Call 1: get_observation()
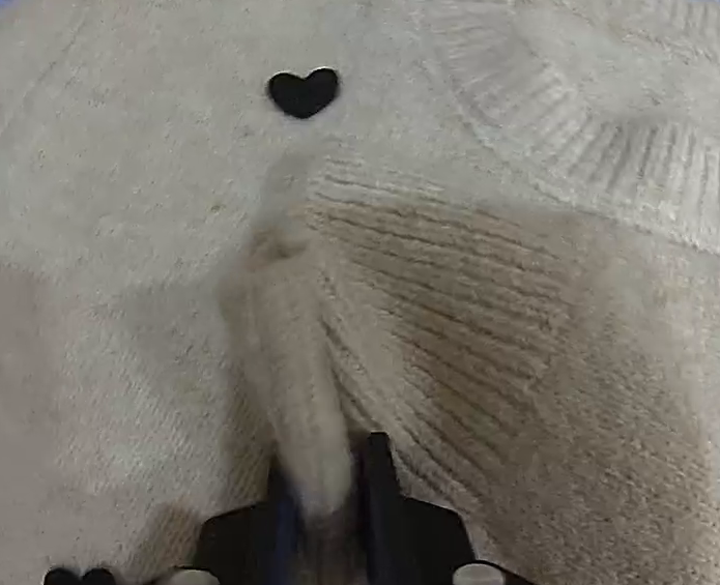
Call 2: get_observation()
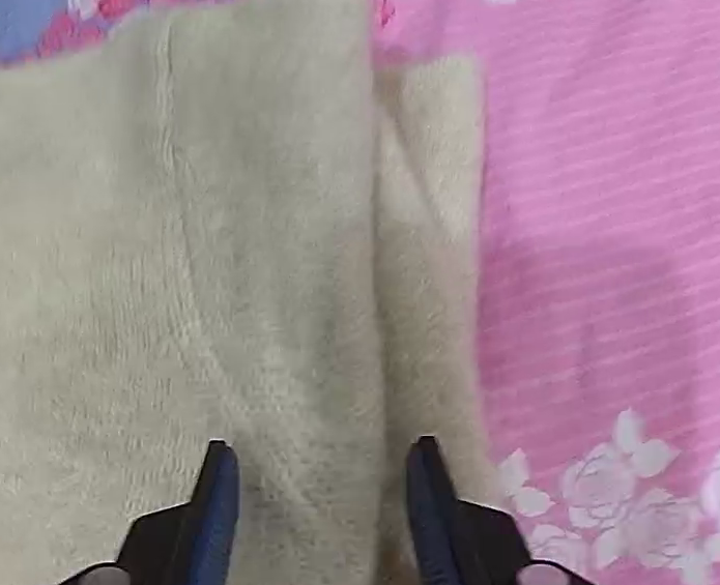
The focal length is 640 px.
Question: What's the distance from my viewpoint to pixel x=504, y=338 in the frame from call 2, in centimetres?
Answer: 23.5

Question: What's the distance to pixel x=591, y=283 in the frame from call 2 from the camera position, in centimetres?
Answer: 23.1

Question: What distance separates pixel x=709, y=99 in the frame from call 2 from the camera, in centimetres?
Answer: 23.5

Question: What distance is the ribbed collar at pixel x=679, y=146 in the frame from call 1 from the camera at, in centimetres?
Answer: 14.6

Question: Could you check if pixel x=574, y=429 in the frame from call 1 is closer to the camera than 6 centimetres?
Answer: No

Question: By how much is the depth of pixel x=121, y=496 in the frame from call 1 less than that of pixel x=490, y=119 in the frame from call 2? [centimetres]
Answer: 13.2

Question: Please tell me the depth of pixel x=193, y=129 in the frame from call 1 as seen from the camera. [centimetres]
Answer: 17.0

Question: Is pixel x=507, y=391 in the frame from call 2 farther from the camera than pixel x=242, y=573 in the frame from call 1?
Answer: Yes

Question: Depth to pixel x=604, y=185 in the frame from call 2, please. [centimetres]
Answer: 23.7

